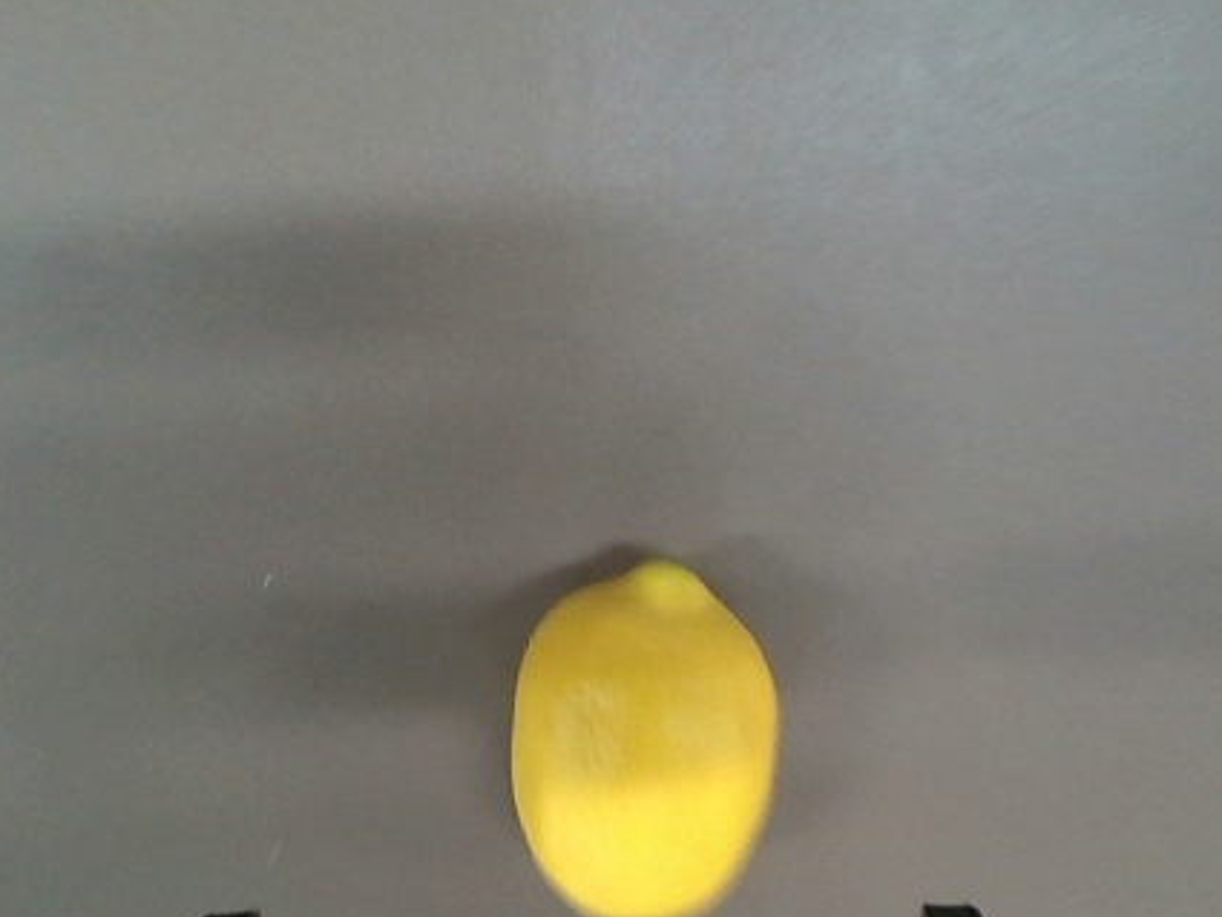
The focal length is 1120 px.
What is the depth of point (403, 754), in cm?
29.6
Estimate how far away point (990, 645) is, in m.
0.29
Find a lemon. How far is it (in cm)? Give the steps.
Pixel: (648, 705)
Endpoints: (513, 745), (774, 745)
Apparent size = 774 − 513 = 261 px
Real size ≈ 6.0 cm
Distance from the camera = focal length × real size ÷ apparent size = 1120 × 6.0 ÷ 261 = 25.7 cm
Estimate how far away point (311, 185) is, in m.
0.25
